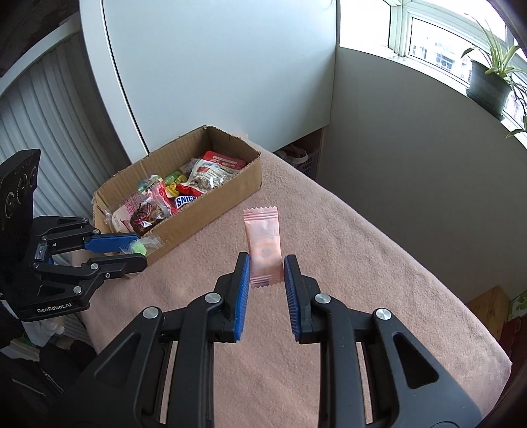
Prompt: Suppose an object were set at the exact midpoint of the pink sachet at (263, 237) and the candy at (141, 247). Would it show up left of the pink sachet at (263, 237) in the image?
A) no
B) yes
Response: B

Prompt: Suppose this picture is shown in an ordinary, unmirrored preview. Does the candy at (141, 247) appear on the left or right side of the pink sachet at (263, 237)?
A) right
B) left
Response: B

